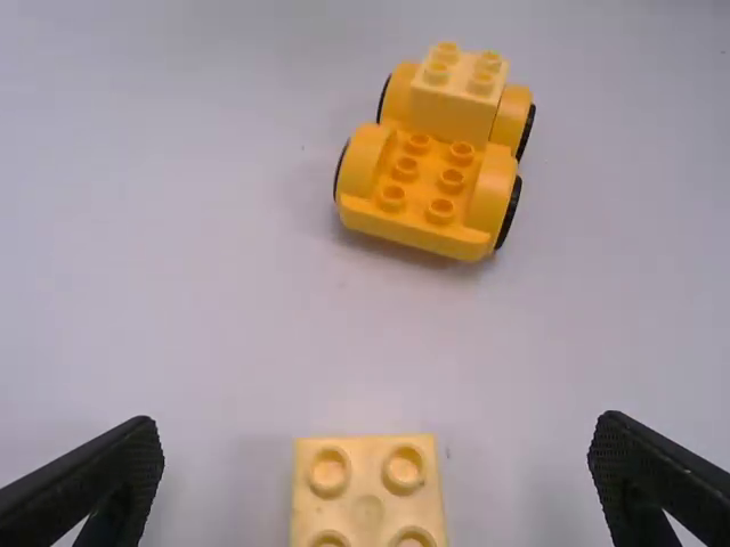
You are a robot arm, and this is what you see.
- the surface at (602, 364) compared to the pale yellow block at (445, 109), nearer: surface at (602, 364)
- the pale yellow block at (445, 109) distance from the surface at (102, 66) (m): 0.191
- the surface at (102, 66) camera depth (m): 0.234
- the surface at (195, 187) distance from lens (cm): 18.2
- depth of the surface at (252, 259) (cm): 16.1
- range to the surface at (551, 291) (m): 0.160
